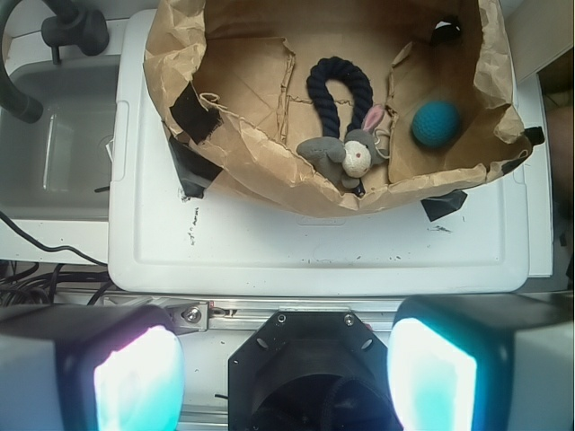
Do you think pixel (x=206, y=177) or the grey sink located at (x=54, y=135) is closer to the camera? The nearer one is pixel (x=206, y=177).
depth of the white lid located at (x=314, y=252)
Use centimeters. It's about 27.4 centimeters away.
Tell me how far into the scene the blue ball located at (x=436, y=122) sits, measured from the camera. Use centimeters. I'd estimate 25.3 centimeters.
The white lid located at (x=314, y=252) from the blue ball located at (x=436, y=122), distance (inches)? About 6.2 inches apart.
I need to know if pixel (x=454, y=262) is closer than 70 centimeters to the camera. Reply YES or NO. YES
